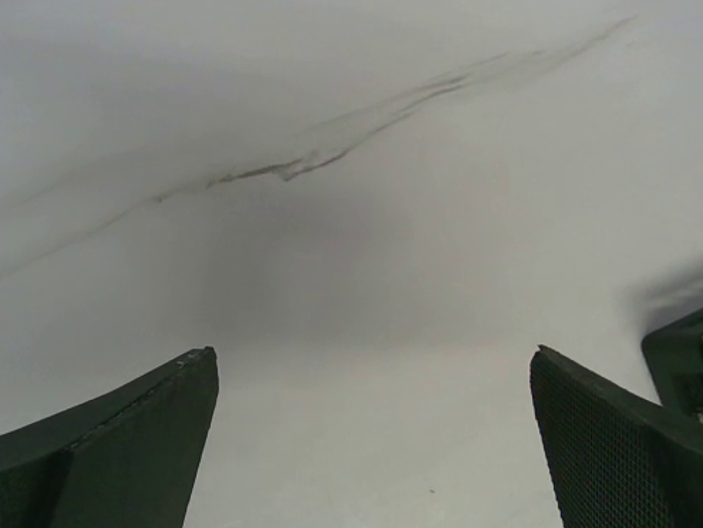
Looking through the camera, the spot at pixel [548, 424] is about 13 centimetres away.
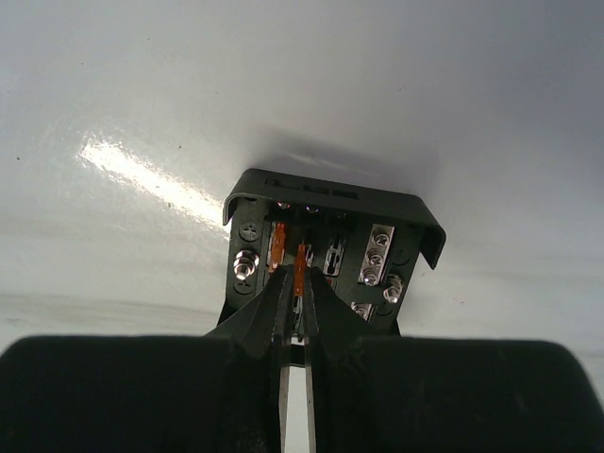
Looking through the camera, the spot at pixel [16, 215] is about 18 centimetres away.
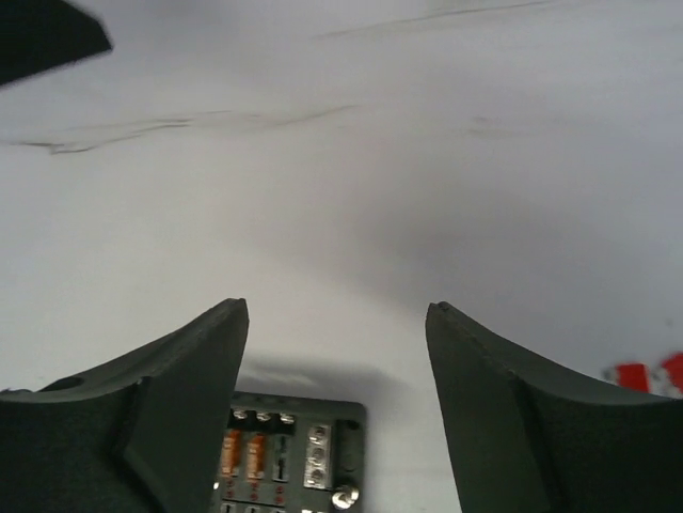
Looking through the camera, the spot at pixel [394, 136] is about 24 centimetres away.
